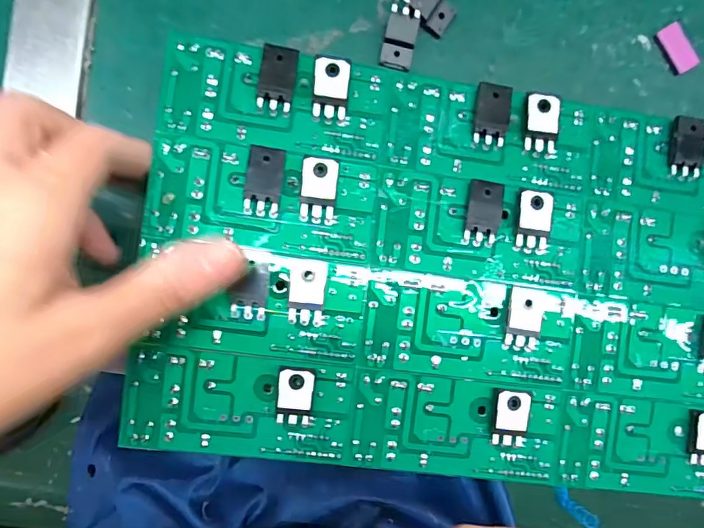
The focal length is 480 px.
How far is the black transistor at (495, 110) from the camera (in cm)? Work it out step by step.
Edge pixels: (495, 84), (485, 147)
Physical span ≈ 2.8 cm
Apparent span = √((495 - 485)² + (147 - 84)²) = 64 px
Distance from the camera = focal length × physical span / apparent span = 480 × 2.8 / 64 = 21.0 cm
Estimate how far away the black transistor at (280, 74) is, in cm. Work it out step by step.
Edge pixels: (282, 46), (271, 111)
Physical span ≈ 2.8 cm
Apparent span = √((282 - 271)² + (111 - 46)²) = 66 px
Distance from the camera = focal length × physical span / apparent span = 480 × 2.8 / 66 = 20.4 cm
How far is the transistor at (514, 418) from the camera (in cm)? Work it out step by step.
Edge pixels: (514, 390), (507, 446)
Physical span ≈ 2.5 cm
Apparent span = √((514 - 507)² + (446 - 390)²) = 56 px
Distance from the camera = focal length × physical span / apparent span = 480 × 2.5 / 56 = 21.4 cm
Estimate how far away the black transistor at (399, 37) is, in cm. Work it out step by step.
Edge pixels: (406, 13), (392, 68)
Physical span ≈ 2.7 cm
Apparent span = √((406 - 392)² + (68 - 13)²) = 57 px
Distance from the camera = focal length × physical span / apparent span = 480 × 2.7 / 57 = 22.7 cm
